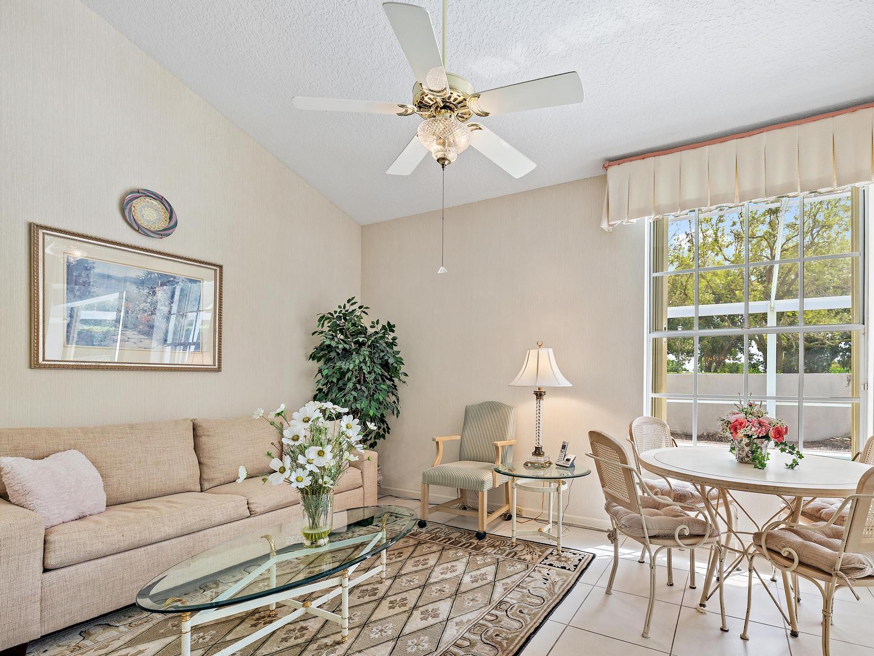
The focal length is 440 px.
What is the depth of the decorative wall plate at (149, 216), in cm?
288.9
